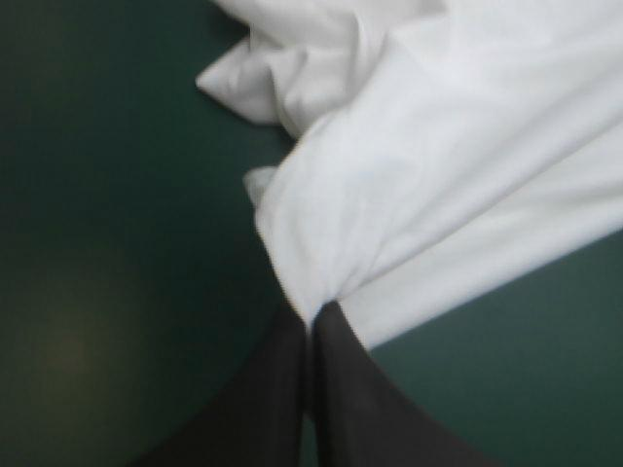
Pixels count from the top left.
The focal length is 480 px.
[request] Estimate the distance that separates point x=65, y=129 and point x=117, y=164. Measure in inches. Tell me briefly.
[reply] About 1.2 inches, straight-line.
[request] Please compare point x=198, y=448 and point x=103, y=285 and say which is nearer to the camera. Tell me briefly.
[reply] Going with point x=198, y=448.
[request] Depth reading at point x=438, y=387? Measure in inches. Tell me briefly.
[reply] Roughly 9.2 inches from the viewpoint.
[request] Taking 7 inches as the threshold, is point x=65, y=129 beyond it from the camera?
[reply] Yes.
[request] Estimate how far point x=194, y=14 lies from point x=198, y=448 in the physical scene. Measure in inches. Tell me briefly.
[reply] About 9.4 inches.
